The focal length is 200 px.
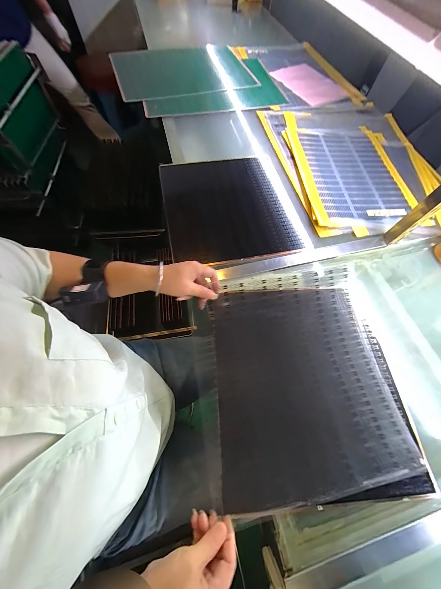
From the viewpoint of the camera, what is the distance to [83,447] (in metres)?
0.19

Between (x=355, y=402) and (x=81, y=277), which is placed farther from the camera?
(x=355, y=402)

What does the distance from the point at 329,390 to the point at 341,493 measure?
0.477 ft

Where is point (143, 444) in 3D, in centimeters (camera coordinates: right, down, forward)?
(-12.0, 23.3, 31.6)

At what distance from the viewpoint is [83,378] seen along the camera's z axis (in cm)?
21.0

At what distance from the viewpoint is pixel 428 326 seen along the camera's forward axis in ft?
2.04

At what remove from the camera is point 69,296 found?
30.5cm

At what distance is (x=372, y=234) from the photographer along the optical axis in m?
0.54

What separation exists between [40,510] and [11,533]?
0.02 meters

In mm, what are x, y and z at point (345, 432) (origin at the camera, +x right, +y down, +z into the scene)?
(219, 241, 356)

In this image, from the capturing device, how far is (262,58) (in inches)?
41.89

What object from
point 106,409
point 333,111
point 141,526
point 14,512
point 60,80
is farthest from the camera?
point 60,80

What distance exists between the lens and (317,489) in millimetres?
314

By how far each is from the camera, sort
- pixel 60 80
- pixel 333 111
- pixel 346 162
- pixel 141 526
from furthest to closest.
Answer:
pixel 60 80
pixel 333 111
pixel 346 162
pixel 141 526

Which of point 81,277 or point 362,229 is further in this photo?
point 362,229

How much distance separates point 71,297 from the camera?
30.5cm

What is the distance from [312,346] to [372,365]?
12.2 centimetres

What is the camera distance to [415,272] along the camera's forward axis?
53.2 centimetres

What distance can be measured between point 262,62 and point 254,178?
3.080 ft

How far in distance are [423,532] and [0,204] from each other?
59.12 inches

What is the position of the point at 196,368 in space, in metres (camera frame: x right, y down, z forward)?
(-0.059, 0.185, 0.506)

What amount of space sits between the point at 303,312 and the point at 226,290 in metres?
0.17
